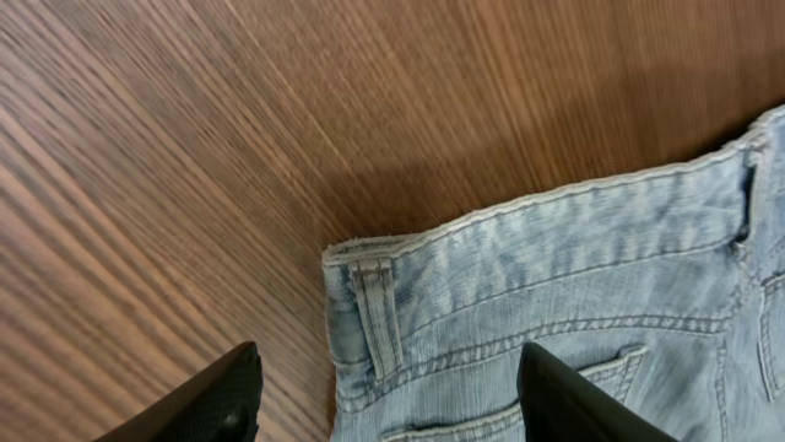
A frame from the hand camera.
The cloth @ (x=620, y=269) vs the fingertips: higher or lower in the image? Higher
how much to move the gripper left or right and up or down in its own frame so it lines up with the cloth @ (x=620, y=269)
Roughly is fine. Right: 0.10 meters and down: 0.02 meters
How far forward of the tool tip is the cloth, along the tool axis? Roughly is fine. 0.07 meters
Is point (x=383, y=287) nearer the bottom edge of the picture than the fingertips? No
